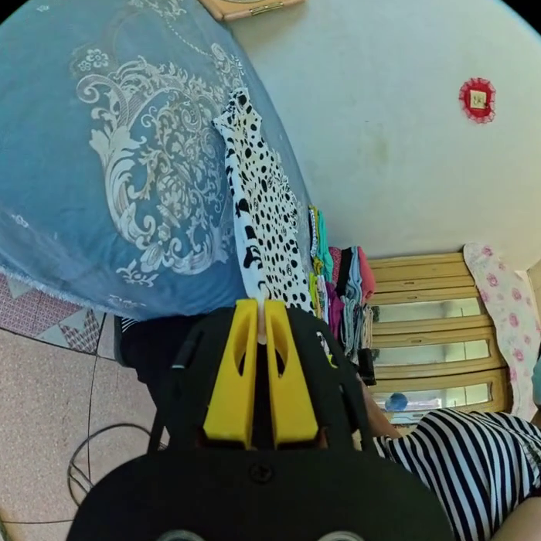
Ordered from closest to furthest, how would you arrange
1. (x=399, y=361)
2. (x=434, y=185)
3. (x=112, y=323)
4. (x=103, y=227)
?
(x=103, y=227) < (x=112, y=323) < (x=434, y=185) < (x=399, y=361)

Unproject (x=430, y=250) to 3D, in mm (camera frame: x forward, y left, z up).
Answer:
(2181, -1890, 315)

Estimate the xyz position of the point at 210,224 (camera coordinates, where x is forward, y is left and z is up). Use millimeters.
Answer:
(428, 120, 95)

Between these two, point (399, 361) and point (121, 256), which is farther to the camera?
point (399, 361)

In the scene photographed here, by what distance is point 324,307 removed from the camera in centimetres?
119.0

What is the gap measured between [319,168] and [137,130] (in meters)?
1.446

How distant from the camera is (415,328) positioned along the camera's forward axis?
1.922 metres

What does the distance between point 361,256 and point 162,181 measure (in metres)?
1.857

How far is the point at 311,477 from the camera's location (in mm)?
37

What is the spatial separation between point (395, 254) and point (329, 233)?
92.2 centimetres

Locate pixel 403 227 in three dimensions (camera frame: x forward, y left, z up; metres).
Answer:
(1.944, -1.326, 0.471)

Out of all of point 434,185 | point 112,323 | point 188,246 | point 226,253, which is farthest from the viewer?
point 434,185

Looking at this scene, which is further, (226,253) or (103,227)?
(226,253)

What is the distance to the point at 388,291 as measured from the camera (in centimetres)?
216.8

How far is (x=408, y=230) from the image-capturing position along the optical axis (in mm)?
1967

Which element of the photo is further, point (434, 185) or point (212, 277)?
point (434, 185)

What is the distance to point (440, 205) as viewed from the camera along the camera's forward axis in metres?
1.594

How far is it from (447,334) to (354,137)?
79.78 inches

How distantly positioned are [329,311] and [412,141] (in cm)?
128.5

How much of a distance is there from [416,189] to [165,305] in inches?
76.69

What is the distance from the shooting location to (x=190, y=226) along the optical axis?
0.368 m

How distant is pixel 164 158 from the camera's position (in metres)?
0.321

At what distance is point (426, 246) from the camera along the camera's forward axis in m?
2.153
